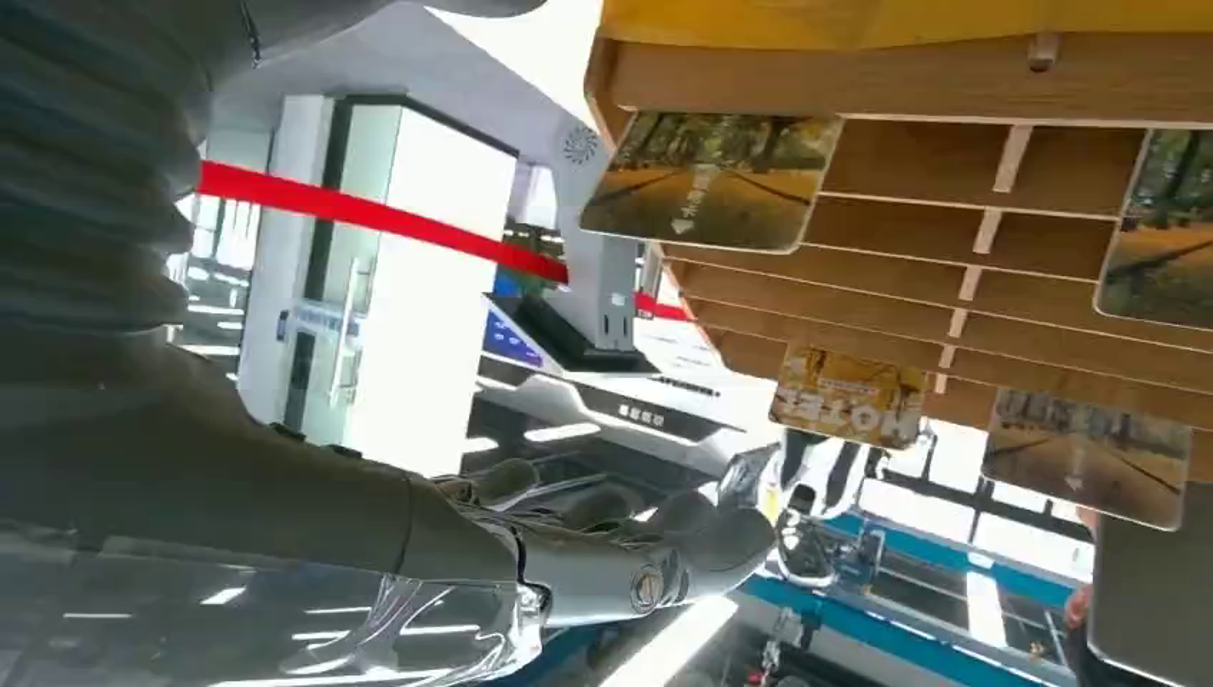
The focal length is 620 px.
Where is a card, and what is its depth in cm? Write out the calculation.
Position in the image: (1097, 457)
Endpoints: (1078, 504), (1100, 406)
Span in pixels = √((1100 − 1078)² + (504 − 406)²) = 100 px
True span ≈ 3.3 cm
Distance from the camera = focal length × true span ÷ span in pixels = 620 × 3.3 ÷ 100 = 20.5 cm
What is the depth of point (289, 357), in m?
3.70
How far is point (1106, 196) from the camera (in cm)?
13.7
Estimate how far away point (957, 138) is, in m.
0.15
